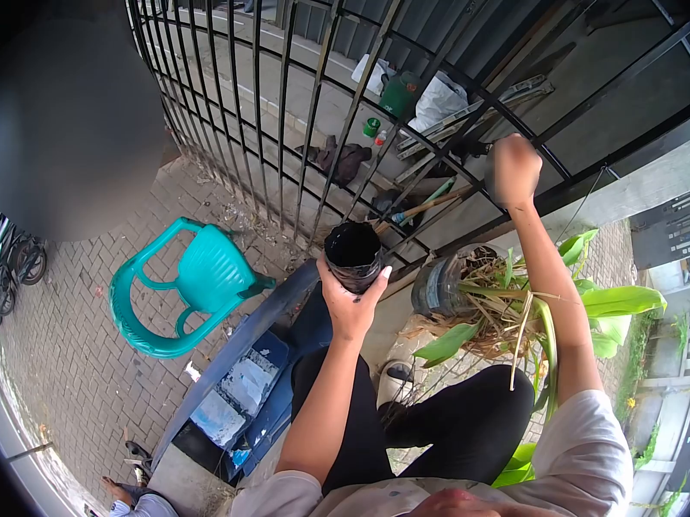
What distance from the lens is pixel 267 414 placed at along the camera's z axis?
4.236 ft

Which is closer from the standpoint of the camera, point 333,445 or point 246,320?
point 333,445

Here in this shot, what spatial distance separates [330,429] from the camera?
36.6 cm

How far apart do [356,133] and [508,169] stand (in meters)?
1.58

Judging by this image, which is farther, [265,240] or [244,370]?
[265,240]

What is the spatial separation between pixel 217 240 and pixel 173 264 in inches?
23.54

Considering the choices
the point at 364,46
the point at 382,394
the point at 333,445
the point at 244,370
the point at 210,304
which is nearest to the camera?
the point at 333,445

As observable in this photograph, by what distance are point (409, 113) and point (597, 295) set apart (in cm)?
171.6

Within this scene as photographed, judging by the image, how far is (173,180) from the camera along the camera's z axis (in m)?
1.65

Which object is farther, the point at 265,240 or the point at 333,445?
the point at 265,240

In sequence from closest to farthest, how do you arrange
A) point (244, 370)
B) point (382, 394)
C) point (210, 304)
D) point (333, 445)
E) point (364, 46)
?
point (333, 445) → point (382, 394) → point (210, 304) → point (244, 370) → point (364, 46)

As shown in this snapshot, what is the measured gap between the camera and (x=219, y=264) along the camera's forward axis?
1.30 metres

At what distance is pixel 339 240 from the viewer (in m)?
0.40

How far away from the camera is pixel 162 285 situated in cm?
117.6

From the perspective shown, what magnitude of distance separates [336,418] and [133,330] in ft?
3.18

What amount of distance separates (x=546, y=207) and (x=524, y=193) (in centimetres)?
16.1

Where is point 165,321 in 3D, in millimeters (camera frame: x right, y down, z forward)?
(-1272, 433, 1521)

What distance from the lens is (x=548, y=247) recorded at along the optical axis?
322 millimetres

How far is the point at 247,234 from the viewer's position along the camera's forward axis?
1.75m

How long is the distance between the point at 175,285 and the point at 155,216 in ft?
2.64

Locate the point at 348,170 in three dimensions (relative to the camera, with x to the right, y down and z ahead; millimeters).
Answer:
(20, -570, 1656)

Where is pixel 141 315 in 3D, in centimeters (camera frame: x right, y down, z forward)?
(-144.9, 39.1, 144.2)

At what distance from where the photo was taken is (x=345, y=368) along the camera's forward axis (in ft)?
1.33
